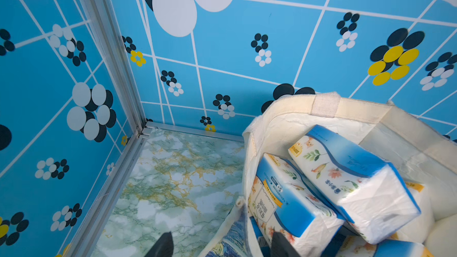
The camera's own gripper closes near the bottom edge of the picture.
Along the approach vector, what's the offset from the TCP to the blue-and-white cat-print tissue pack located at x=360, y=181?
Approximately 92 mm.

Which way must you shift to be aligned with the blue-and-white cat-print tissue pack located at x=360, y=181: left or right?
Going by the photo, right.

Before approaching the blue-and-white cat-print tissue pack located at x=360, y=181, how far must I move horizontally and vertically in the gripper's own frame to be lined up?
Shift 158 mm right and 35 mm down.

